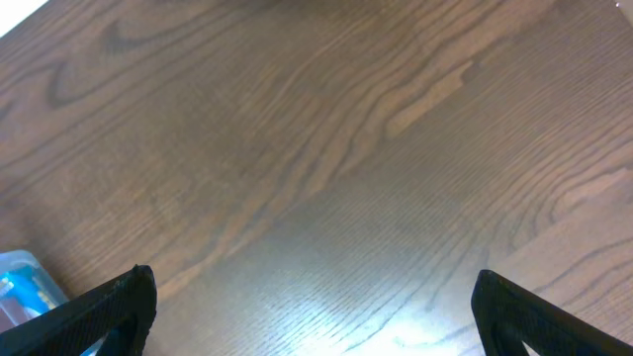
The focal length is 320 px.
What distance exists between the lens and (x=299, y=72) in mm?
352

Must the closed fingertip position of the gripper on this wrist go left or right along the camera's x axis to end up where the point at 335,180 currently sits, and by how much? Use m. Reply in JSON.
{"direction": "right", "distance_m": 0.025}

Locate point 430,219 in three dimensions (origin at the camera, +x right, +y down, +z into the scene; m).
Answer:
(0.129, 0.047, 0.353)

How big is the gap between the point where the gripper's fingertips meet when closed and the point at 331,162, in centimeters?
26.4

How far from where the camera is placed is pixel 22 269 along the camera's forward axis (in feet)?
1.133

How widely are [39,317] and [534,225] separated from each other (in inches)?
16.32

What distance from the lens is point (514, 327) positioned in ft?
0.252

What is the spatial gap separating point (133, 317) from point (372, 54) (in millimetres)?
334

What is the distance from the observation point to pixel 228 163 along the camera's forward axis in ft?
1.170

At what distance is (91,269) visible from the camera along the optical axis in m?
0.365

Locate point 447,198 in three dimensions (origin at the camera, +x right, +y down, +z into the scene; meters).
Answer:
(0.147, 0.024, 0.352)

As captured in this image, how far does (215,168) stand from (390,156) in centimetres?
19.4

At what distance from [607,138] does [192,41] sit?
1.533 feet

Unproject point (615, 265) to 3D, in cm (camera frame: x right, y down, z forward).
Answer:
(33.2, 9.8, 35.0)

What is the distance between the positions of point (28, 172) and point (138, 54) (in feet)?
0.611

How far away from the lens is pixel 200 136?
35.7cm

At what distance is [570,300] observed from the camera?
352mm

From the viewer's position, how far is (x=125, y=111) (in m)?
0.358

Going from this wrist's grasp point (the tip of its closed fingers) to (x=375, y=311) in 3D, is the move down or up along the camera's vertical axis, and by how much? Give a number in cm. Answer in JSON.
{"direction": "down", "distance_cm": 11.5}

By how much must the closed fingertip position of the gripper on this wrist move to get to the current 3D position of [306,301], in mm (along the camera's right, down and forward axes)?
(-8, 105, 265)

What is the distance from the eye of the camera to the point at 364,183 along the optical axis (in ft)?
1.159

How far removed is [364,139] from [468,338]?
0.251m
